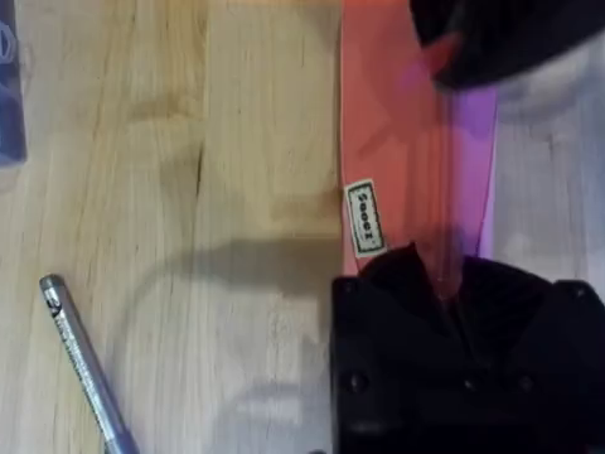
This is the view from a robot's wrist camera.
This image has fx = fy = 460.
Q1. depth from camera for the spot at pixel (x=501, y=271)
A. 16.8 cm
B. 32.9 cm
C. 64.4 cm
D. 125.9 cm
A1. A.

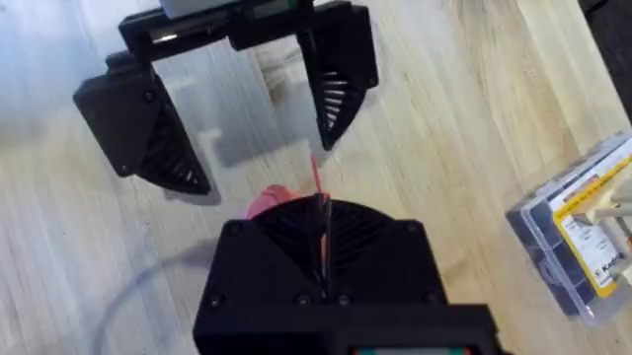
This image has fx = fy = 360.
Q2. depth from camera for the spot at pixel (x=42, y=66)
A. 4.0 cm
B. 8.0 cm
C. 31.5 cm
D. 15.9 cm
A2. C.

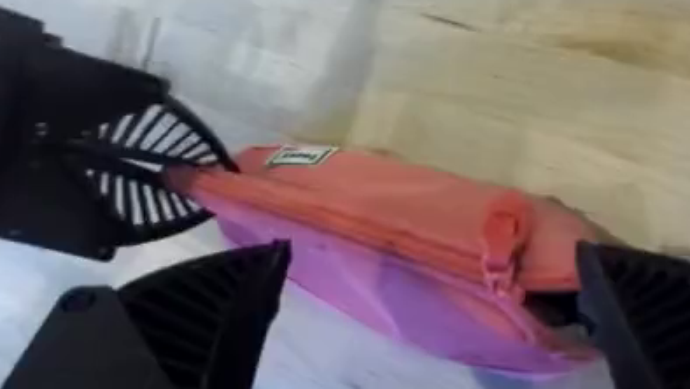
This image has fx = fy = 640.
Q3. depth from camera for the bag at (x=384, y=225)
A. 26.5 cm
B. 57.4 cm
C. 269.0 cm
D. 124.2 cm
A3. A.

